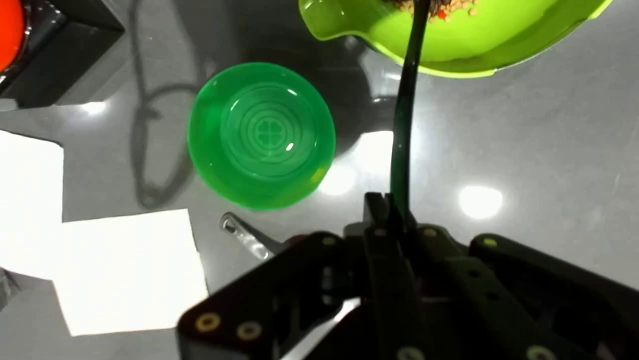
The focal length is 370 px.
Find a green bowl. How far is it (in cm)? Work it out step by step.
Position in the image: (209, 165)
Endpoints: (193, 102), (328, 170)
Span in the image = √((328 - 193)² + (170 - 102)²) = 151 px
Actual span ≈ 11.9 cm
Distance = focal length × actual span / span in the image = 370 × 11.9 / 151 = 29.2 cm
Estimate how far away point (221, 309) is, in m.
0.09
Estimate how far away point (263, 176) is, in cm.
34.5
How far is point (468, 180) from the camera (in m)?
0.34
